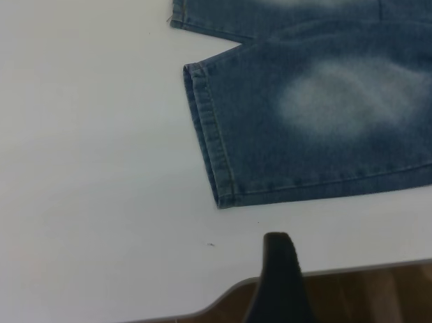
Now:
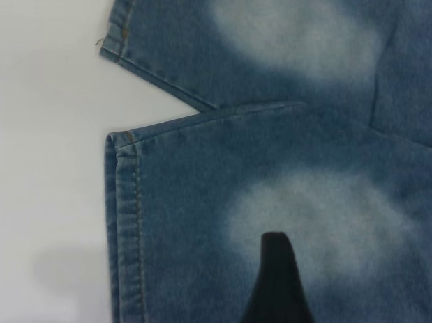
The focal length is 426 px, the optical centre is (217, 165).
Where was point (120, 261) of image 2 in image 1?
[206, 139]
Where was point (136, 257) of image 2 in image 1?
[217, 136]
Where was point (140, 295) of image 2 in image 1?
[224, 158]
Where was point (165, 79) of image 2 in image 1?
[214, 30]
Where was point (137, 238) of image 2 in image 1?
[215, 124]
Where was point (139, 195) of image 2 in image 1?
[211, 100]
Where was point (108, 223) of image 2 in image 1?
[194, 120]
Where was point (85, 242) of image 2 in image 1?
[182, 131]
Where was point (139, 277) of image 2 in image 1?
[221, 147]
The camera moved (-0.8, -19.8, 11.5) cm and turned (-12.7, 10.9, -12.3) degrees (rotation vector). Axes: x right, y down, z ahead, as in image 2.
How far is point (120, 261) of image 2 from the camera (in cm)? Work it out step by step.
In image 1: (206, 139)
Lens distortion: small
Corrected for the turn = (206, 139) rotated by (12.7, -10.9, 12.3) degrees = (139, 29)
Parallax in y = 29 - 261 = -232 px
Pixels from centre = 29 - 165 = -136 px
Depth = (focal length × move down - pixels from centre × move ahead) / parallax = (426 × (-19.8) - (-136) × 11.5) / (-232) = (-8434.8 - (-1564)) / (-232) = -6870.8 / (-232) = 29.6 cm
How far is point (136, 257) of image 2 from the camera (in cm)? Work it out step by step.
In image 1: (217, 136)
Lens distortion: small
Corrected for the turn = (217, 136) rotated by (12.7, -10.9, 12.3) degrees = (151, 29)
Parallax in y = 29 - 257 = -228 px
Pixels from centre = 29 - 165 = -136 px
Depth = (focal length × move down - pixels from centre × move ahead) / parallax = (426 × (-19.8) - (-136) × 11.5) / (-228) = (-8434.8 - (-1564)) / (-228) = -6870.8 / (-228) = 30.1 cm
